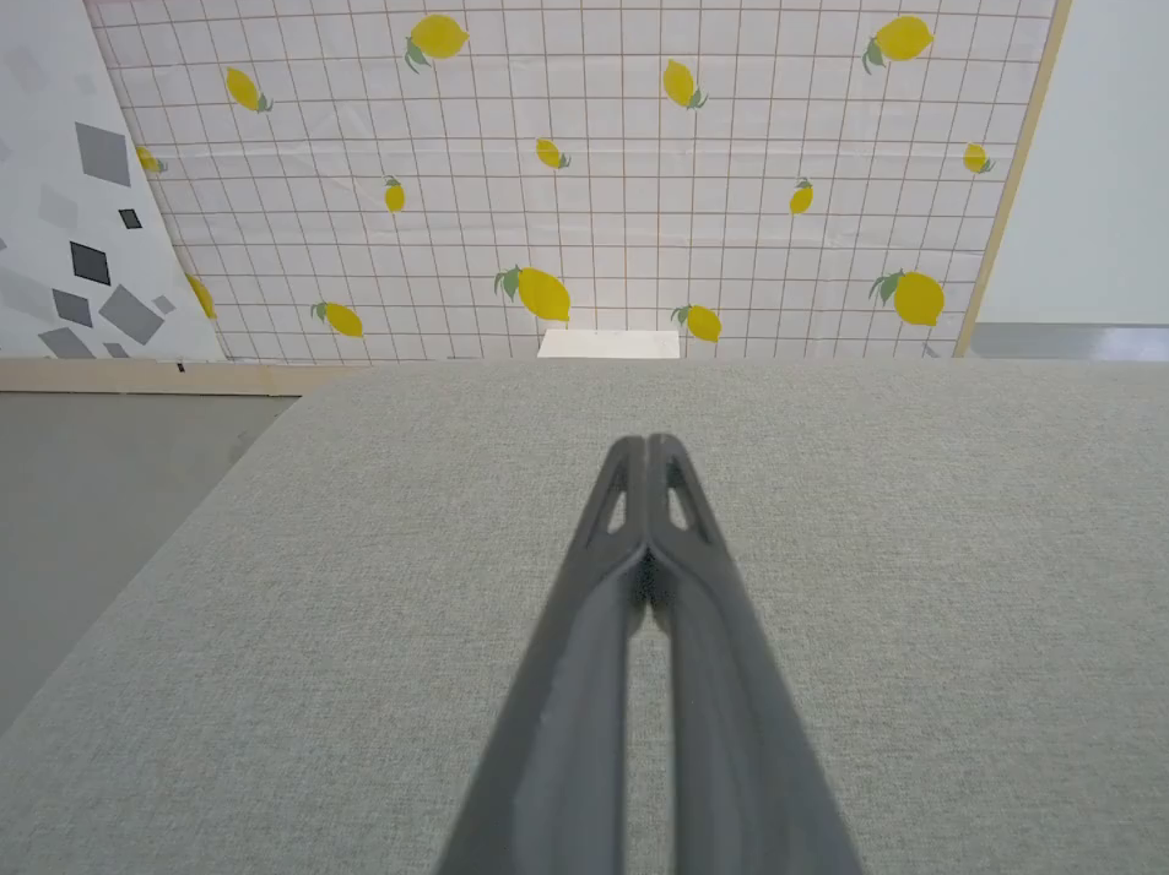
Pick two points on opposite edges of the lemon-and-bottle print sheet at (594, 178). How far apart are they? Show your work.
Real size ≈ 124.8 cm
Endpoints: (150, 178), (1008, 178)
Size in the image = 1008 − 150 = 858 px
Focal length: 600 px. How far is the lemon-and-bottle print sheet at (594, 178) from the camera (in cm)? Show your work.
Depth = focal length × real size / size in the image = 600 × 124.8 / 858 = 87.3 cm
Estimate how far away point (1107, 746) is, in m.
0.20
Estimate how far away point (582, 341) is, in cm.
96.7
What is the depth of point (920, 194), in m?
0.84
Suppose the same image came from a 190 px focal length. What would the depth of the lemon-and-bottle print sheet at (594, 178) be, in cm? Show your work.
Depth = focal length × real size / size in the image = 190 × 124.8 / 858 = 27.6 cm
